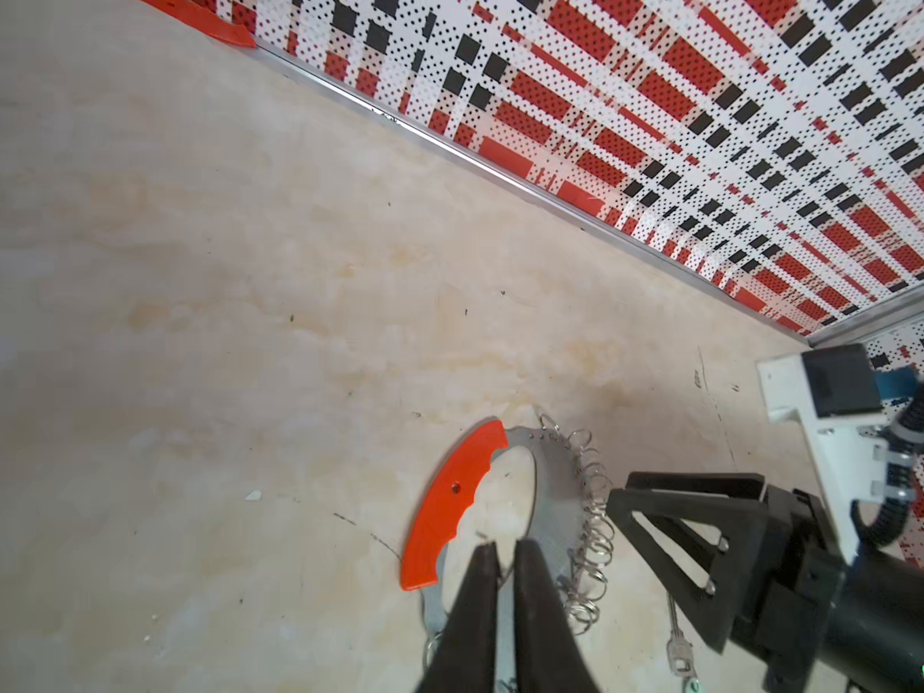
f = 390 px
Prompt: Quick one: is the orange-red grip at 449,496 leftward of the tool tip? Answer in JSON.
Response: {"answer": true}

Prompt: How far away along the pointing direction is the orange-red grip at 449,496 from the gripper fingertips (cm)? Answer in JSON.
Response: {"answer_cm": 12.6}

